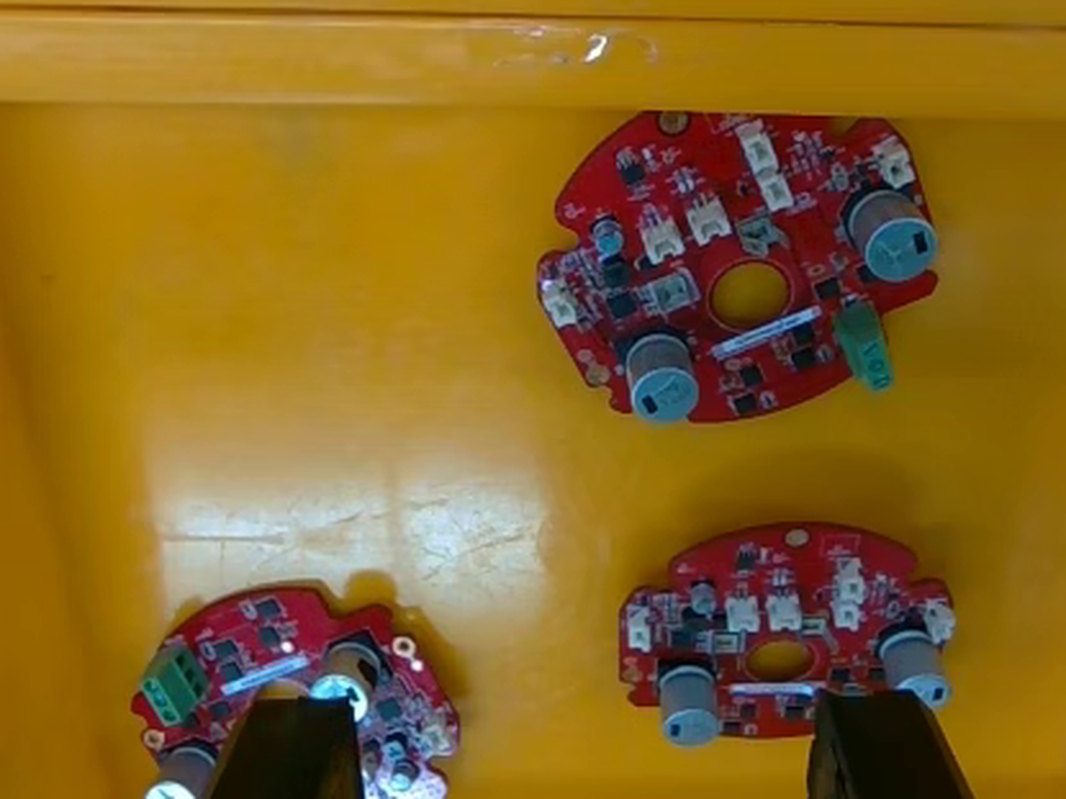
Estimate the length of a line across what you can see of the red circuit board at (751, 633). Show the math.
Real span: about 9.1 cm
Edges: (619, 648), (951, 611)
Span in the image = sqrt((951 - 619)^2 + (648 - 611)^2) = 334 px
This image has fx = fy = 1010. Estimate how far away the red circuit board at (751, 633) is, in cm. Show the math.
Depth = focal length * real span / span in the image = 1010 * 9.1 / 334 = 27.5 cm
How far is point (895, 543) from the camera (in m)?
0.267
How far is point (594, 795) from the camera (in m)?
0.314
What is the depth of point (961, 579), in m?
0.284
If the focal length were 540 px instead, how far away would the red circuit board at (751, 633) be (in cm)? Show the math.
Depth = focal length * real span / span in the image = 540 * 9.1 / 334 = 14.7 cm
